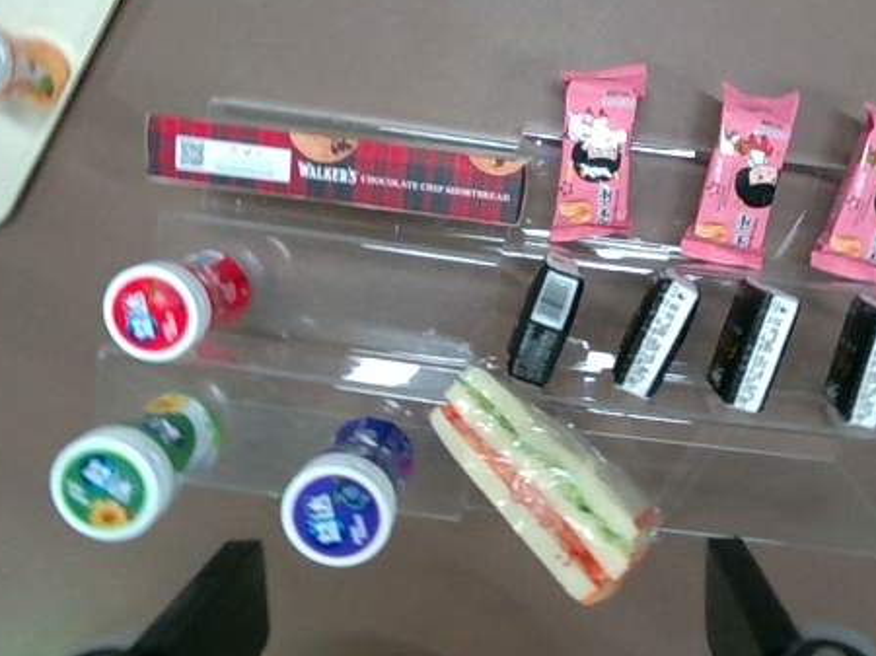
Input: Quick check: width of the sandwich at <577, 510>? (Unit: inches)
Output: About 2.2 inches, judging by the image.
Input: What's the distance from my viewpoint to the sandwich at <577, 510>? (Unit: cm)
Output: Roughly 36.9 centimetres from the viewpoint.
